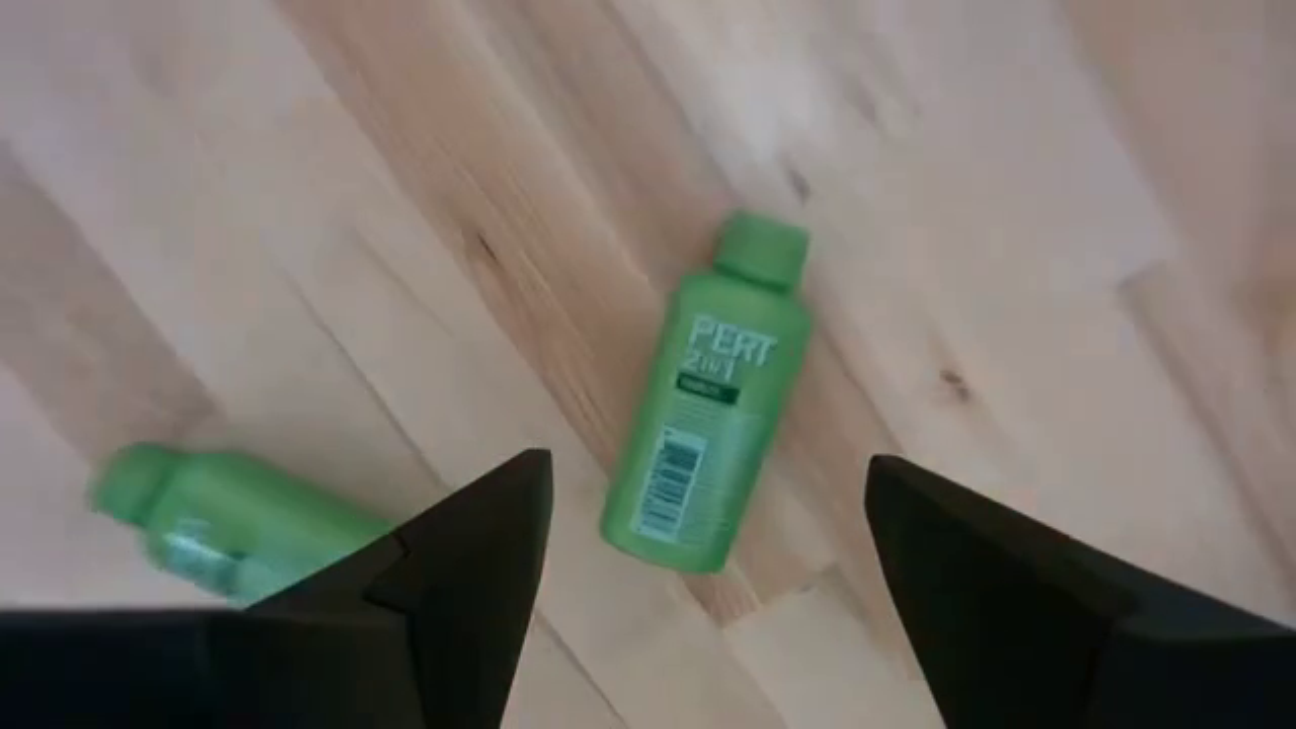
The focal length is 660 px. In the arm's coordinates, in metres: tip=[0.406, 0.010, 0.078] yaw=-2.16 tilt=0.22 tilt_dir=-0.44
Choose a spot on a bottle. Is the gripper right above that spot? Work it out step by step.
Bottle: at (732, 345)
Where the gripper would land: (696, 406)
Offset right in the image ~ 0.008 m
Offset up in the image ~ 0.016 m
Image right, in the arm's axes = (cos(yaw), sin(yaw)) = (cos(-2.16), sin(-2.16)) = (-0.556, -0.831)
Image up, in the arm's axes = (-sin(yaw), cos(yaw)) = (0.831, -0.556)
Move = offset right * image right + offset up * image up = 0.008 * (-0.556, -0.831) + 0.016 * (0.831, -0.556) = (0.009, -0.016) m
Target = tip + move = (0.406, 0.010) + (0.009, -0.016) = (0.415, -0.006) m
Length of the move = sqrt(0.009**2 + (-0.016)**2) = 0.018 m
Lined up (within 0.02 m)? 0.018 < 0.02, so yes
